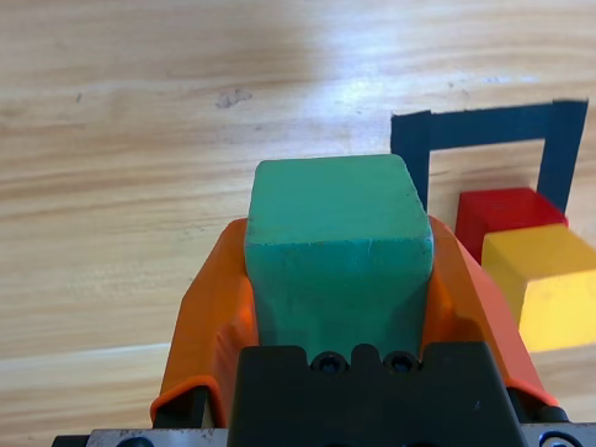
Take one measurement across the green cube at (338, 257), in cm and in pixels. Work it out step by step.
True size ≈ 4.1 cm
Edges: (246, 262), (433, 253)
Apparent size = √((433 − 246)² + (262 − 253)²) = 187 px
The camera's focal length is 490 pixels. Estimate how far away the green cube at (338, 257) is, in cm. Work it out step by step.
Distance from the camera = focal length × true size / apparent size = 490 × 4.1 / 187 = 10.7 cm
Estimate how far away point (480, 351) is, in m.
0.08
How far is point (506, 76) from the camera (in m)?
0.24
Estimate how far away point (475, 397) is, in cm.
6.9
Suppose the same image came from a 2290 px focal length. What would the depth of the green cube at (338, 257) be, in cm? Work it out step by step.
Distance from the camera = focal length × true size / apparent size = 2290 × 4.1 / 187 = 50.2 cm
